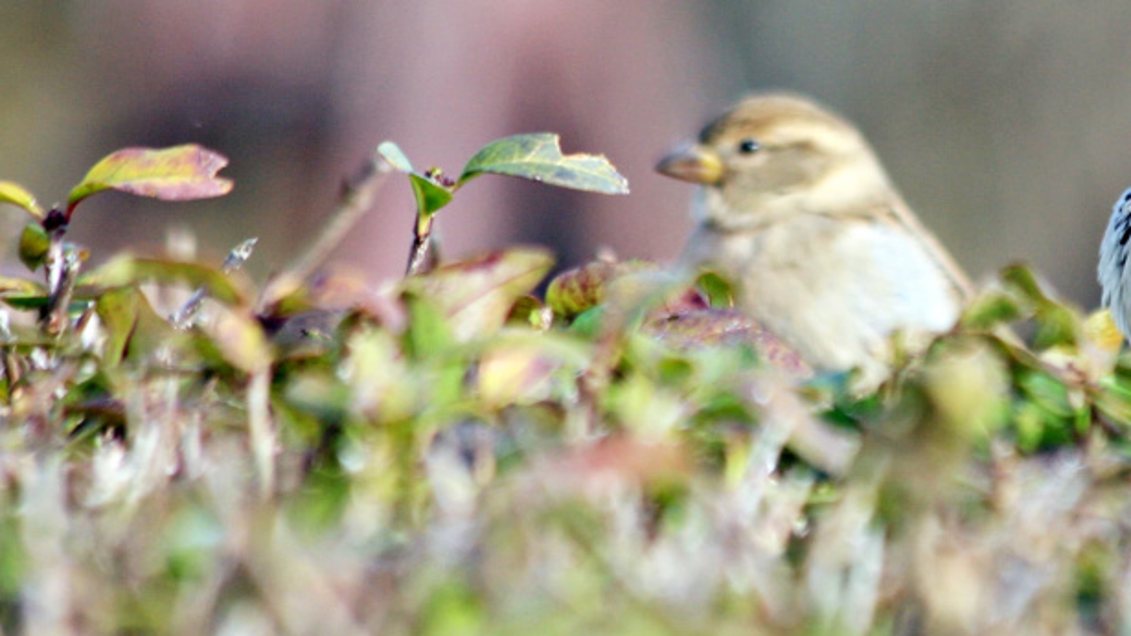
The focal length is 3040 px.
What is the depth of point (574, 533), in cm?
46.7
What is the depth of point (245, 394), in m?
0.517
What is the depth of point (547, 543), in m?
0.466
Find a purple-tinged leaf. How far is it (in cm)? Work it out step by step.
Location: (155, 175)
Opposite edges: (67, 193), (227, 166)
Apparent size = √((227 - 67)² + (193 - 166)²) = 162 px
Physical size ≈ 2.9 cm
Distance = focal length × physical size / apparent size = 3040 × 2.9 / 162 = 54.4 cm
